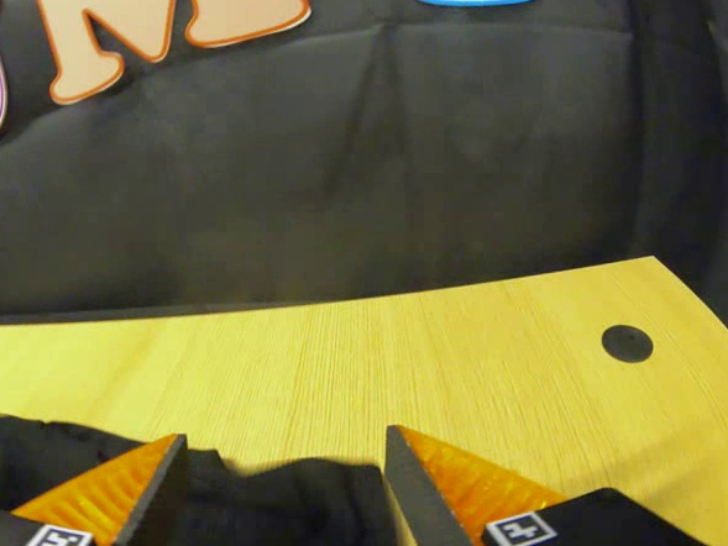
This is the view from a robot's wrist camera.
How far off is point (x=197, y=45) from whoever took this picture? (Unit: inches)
14.9 inches
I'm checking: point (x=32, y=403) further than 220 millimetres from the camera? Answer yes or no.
yes
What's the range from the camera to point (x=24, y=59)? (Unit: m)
0.338 metres
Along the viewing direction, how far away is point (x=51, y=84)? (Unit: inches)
14.4 inches
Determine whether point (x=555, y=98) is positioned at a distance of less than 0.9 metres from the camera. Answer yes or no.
yes
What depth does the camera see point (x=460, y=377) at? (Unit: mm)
318 millimetres
